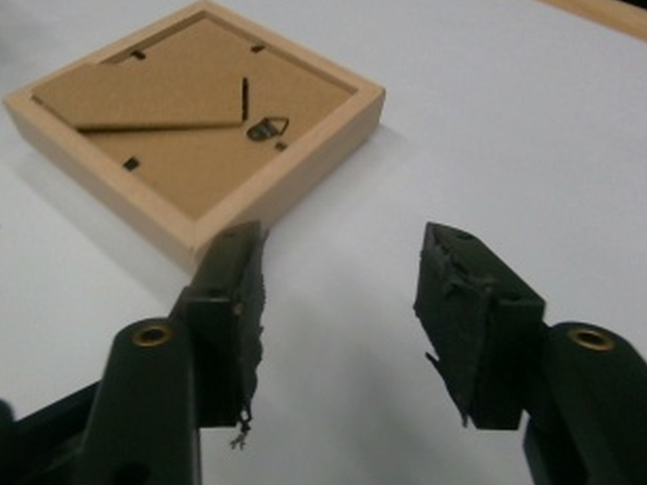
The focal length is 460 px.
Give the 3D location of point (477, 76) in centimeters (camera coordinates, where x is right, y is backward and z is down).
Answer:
(9.1, -27.6, -9.8)

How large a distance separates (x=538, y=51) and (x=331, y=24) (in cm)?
13.3

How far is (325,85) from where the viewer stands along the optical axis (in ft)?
0.700

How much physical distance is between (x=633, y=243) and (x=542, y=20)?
0.190 metres

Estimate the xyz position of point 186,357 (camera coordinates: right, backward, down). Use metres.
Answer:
(-0.020, -0.065, 0.016)

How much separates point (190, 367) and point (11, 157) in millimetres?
203

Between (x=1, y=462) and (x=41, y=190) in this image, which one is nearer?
(x=1, y=462)

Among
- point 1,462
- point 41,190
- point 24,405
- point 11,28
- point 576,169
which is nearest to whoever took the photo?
point 1,462

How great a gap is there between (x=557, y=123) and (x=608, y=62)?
0.267 ft

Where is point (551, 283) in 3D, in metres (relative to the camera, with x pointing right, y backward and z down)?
(0.093, -0.194, 0.017)

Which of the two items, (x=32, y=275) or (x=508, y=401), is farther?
(x=32, y=275)

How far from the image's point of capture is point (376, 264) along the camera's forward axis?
0.627ft

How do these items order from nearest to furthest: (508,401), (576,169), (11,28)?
(508,401)
(576,169)
(11,28)

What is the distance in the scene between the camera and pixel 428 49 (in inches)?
11.38

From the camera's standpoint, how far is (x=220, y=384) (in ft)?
0.251

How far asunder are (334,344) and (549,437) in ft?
0.345

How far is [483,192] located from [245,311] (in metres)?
0.170

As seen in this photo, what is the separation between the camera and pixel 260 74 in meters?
0.215

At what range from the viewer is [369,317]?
0.177 m

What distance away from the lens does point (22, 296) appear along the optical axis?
0.550 ft

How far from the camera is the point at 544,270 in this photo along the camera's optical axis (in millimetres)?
198

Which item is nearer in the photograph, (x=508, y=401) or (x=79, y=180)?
(x=508, y=401)

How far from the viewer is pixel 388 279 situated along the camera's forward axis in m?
0.188
